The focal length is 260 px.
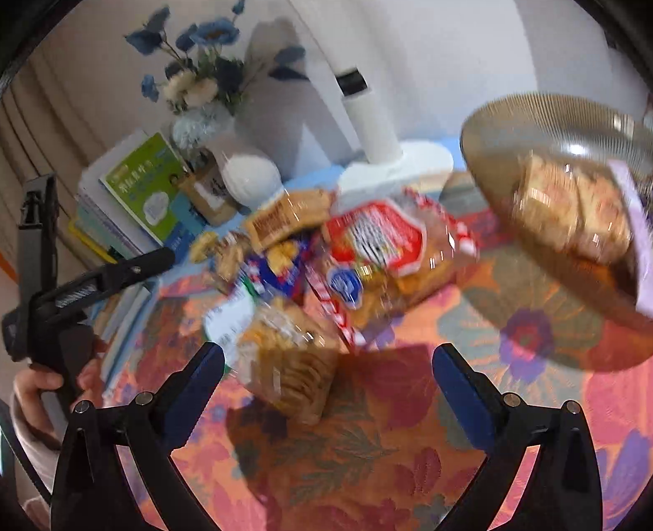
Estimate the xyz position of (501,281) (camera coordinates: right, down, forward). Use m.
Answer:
(0.129, 0.011, 0.155)

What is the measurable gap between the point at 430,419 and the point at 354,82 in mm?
340

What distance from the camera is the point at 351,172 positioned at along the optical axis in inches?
13.61

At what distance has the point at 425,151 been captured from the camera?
0.975 ft

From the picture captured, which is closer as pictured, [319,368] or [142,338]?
[319,368]

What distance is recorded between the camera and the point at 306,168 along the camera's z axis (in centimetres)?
45.7

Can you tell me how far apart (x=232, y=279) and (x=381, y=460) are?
0.754 ft

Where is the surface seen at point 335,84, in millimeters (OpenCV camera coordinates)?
(13, -273, 314)

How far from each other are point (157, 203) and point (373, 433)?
55.0cm

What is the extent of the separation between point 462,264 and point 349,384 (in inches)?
4.39

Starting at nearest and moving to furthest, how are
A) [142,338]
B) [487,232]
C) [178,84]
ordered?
[487,232] < [178,84] < [142,338]

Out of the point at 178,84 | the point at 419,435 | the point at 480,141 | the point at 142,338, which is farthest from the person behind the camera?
the point at 142,338

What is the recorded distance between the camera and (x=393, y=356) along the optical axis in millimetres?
164

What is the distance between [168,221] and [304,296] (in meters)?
0.422

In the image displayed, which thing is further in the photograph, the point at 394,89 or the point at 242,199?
the point at 242,199

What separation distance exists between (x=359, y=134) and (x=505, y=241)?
224mm

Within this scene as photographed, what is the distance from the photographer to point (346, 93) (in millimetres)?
262

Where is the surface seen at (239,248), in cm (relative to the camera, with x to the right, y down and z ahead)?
(-10.0, -2.0, 28.1)

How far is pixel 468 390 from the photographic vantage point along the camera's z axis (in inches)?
2.78

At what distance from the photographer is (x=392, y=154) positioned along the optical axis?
31.1 centimetres

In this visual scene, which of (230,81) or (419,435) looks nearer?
(419,435)

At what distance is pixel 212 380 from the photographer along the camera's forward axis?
3.59 inches

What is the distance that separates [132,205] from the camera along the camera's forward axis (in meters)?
0.383
